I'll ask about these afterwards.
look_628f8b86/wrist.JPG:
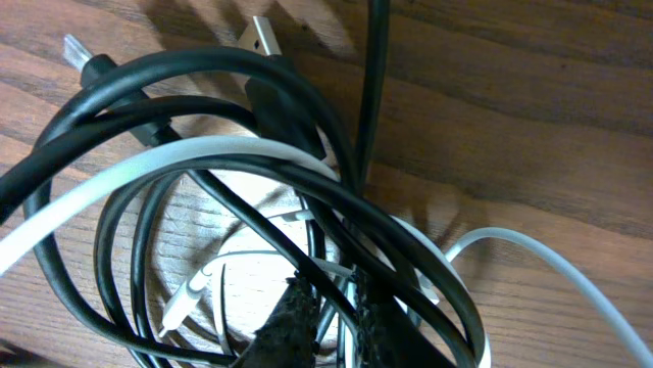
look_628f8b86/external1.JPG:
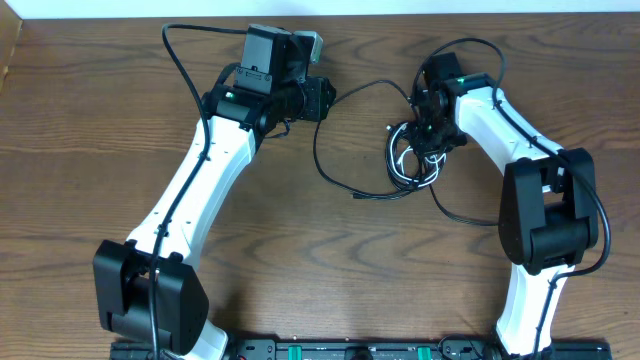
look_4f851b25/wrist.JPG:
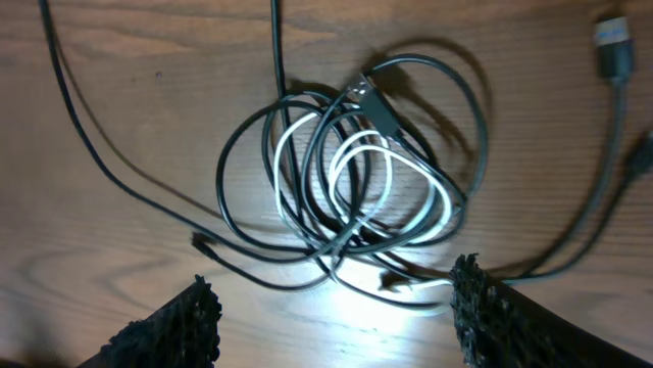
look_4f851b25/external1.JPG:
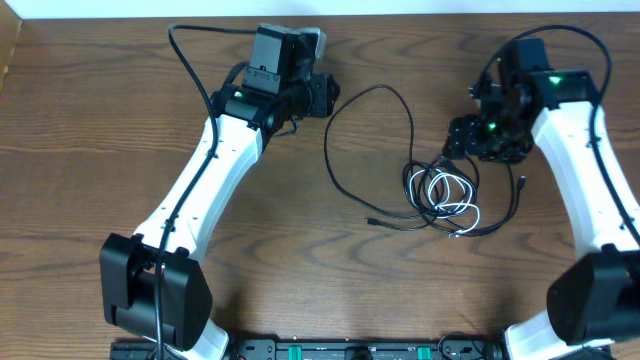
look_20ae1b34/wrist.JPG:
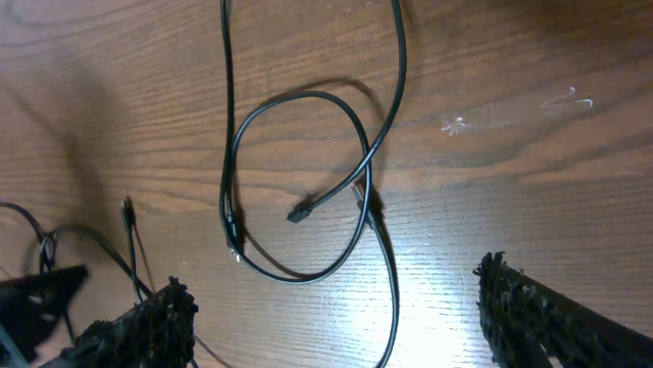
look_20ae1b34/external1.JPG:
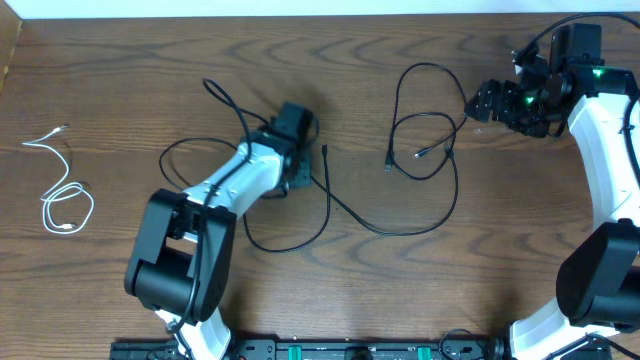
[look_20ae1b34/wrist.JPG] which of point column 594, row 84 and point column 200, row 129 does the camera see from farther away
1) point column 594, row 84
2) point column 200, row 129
2) point column 200, row 129
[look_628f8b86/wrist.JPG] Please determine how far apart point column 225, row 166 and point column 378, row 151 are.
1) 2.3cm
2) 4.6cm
2) 4.6cm
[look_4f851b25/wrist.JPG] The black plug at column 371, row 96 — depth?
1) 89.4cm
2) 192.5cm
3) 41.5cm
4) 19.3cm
4) 19.3cm
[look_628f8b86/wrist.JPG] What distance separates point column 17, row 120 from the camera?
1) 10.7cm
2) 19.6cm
1) 10.7cm
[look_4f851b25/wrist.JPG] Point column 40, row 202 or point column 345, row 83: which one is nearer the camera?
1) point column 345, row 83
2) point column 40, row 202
1) point column 345, row 83
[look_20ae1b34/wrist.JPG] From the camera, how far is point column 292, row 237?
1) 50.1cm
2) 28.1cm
2) 28.1cm
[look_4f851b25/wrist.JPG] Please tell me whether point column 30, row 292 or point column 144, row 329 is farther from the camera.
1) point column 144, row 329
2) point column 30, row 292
2) point column 30, row 292
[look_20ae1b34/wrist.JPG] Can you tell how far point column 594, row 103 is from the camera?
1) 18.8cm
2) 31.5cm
1) 18.8cm
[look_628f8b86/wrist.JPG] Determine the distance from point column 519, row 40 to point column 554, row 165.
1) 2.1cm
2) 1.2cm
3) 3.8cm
3) 3.8cm
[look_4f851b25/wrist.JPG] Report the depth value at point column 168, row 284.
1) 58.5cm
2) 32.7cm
2) 32.7cm
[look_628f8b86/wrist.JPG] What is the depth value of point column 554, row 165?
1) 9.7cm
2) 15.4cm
1) 9.7cm
